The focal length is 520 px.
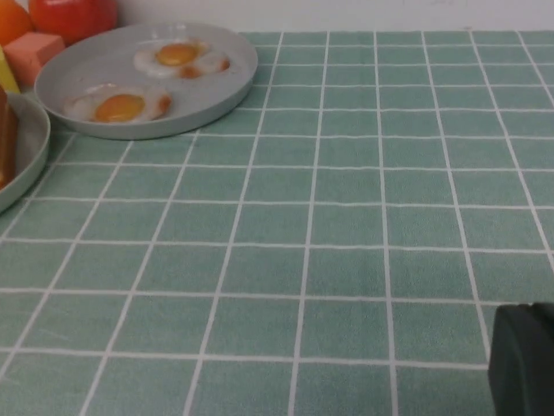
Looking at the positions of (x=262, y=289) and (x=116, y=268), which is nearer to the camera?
(x=262, y=289)

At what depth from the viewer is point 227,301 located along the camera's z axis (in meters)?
0.299

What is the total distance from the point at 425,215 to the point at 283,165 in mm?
113

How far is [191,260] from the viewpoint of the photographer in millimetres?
326

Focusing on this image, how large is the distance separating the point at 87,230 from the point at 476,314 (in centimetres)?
24.7

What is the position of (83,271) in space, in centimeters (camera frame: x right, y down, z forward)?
(-11.6, 3.8, 32.7)

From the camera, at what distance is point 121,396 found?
26.1cm

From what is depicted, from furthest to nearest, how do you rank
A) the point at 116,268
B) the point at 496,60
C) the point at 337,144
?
the point at 496,60 > the point at 337,144 > the point at 116,268

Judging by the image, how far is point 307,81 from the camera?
480 mm

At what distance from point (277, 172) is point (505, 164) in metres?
0.164

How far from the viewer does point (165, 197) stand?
0.373 m

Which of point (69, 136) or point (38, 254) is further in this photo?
point (69, 136)

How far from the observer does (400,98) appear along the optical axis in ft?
1.457

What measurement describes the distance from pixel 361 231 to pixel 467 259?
0.067 m

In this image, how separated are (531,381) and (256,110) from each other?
1.278ft

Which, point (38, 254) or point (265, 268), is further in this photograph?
point (38, 254)

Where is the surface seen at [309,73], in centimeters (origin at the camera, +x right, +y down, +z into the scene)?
(3.0, -12.6, 49.1)

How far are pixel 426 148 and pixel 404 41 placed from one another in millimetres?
185

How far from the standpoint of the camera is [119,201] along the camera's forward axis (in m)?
0.374

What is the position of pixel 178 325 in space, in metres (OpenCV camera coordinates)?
(-0.053, 0.064, 0.290)

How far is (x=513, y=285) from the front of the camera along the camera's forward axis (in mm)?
285

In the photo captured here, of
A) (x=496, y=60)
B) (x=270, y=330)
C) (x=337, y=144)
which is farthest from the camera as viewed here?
(x=496, y=60)

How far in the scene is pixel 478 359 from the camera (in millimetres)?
254
